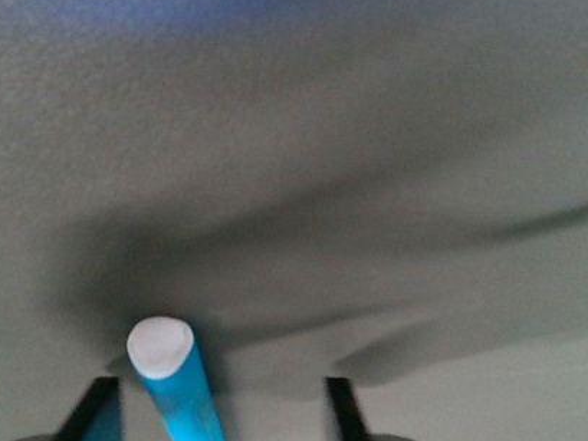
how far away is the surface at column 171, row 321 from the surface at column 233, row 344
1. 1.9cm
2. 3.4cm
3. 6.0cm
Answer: 1. 1.9cm
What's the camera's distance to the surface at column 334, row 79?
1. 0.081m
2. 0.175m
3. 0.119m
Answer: 1. 0.081m
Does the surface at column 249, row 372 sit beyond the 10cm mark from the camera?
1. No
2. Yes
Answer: 2. Yes
